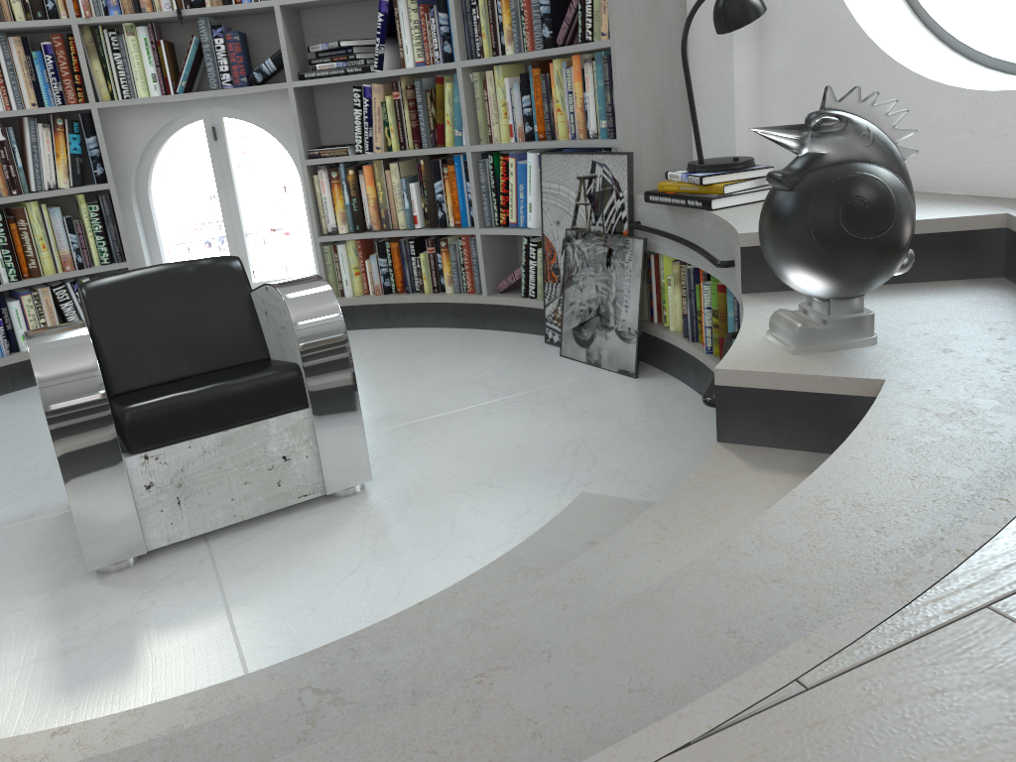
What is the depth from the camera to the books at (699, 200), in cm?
310.0
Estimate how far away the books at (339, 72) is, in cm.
444.8
